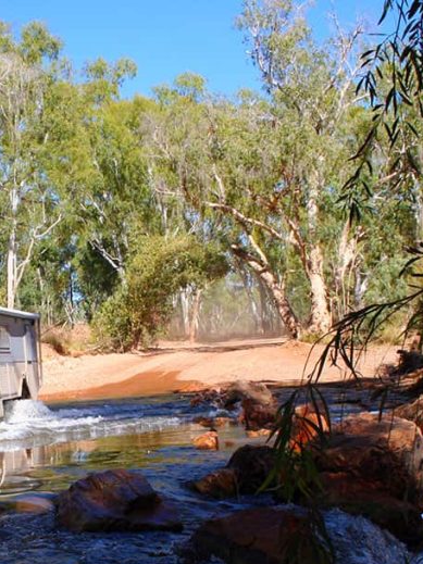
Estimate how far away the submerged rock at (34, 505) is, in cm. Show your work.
Endpoints: (14, 504), (53, 504)
True span ≈ 32.9 cm
Apparent span = 53 - 14 = 39 px
Focal length ≈ 880 px
Depth = focal length × true span / apparent span = 880 × 32.9 / 39 = 742.4 cm
